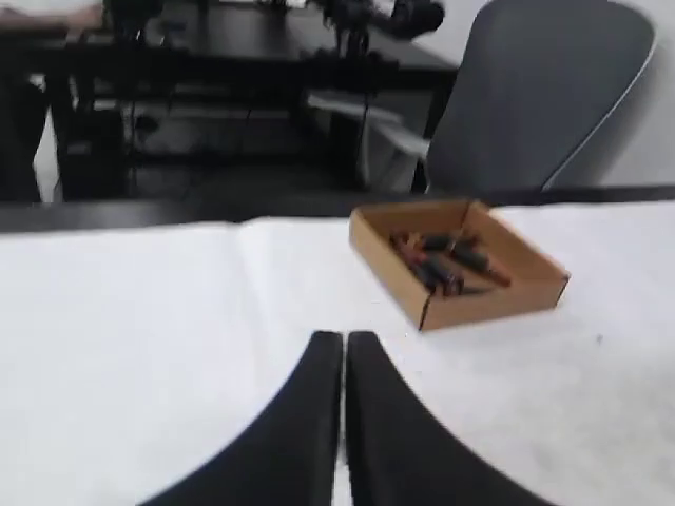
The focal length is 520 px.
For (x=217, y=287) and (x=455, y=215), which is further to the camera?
(x=455, y=215)

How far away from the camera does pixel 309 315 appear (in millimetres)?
433

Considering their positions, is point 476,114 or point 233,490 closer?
point 233,490

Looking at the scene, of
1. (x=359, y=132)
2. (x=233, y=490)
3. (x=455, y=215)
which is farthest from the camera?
(x=359, y=132)

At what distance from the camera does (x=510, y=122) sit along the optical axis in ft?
3.585

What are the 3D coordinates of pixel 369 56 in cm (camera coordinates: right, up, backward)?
(8.3, 46.0, -137.7)

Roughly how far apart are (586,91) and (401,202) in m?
0.507

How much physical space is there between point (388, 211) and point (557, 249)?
20.3 cm

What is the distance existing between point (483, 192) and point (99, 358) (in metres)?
0.523

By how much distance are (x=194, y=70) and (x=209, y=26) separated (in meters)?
0.352

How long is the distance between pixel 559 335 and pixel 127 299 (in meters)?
0.364

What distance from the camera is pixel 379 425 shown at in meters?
0.079

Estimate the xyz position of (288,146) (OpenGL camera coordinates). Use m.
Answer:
(-0.248, 0.421, -2.588)

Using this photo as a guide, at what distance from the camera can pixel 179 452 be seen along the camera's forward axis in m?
0.307

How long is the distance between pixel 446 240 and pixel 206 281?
249 mm

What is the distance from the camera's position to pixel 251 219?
1.862 ft

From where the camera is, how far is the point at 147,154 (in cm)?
213.8

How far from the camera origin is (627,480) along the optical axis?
0.331 meters

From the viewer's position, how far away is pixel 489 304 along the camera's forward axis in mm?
440

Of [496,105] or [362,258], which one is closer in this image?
[362,258]

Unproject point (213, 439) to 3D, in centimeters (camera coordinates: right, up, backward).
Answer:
(-7.6, -12.7, -31.8)

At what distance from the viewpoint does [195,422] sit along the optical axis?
327mm

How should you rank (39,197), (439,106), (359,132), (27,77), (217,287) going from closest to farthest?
(217,287), (27,77), (39,197), (439,106), (359,132)
